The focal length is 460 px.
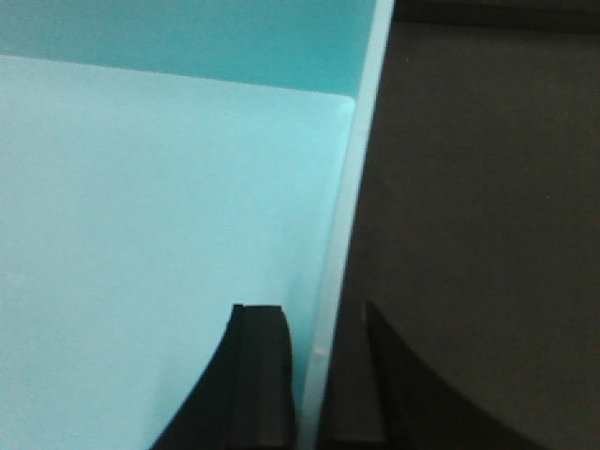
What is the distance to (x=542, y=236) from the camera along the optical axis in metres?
0.549

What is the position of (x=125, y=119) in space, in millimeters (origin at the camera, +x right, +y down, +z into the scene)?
(-81, -43, 218)

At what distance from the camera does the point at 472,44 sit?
29.65 inches

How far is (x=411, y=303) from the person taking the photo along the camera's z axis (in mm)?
513

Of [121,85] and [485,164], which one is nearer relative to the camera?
[121,85]

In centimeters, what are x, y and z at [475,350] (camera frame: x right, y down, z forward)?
(18.1, 14.2, 47.4)

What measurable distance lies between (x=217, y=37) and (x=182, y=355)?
14.0 cm

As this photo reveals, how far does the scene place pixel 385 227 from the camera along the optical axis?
569 mm

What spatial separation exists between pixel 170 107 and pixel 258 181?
0.182ft

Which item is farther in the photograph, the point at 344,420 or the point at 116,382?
the point at 116,382

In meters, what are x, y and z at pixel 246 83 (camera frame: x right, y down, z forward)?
(-0.025, -0.062, 0.226)

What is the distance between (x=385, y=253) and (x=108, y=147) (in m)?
0.393

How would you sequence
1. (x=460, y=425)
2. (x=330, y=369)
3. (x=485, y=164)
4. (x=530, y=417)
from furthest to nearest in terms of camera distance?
(x=485, y=164), (x=530, y=417), (x=330, y=369), (x=460, y=425)

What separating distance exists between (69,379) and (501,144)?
60.4cm

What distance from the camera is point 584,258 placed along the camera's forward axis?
526 millimetres

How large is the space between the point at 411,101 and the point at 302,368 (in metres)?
0.627

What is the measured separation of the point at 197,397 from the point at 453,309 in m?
0.464

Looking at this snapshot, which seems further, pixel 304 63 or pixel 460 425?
pixel 304 63

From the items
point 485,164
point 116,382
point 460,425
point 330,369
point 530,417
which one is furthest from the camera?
point 485,164

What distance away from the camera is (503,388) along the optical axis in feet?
1.493

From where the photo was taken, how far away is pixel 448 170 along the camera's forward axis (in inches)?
24.39

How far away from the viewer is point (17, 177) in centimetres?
21.4

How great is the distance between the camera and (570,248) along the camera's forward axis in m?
0.536
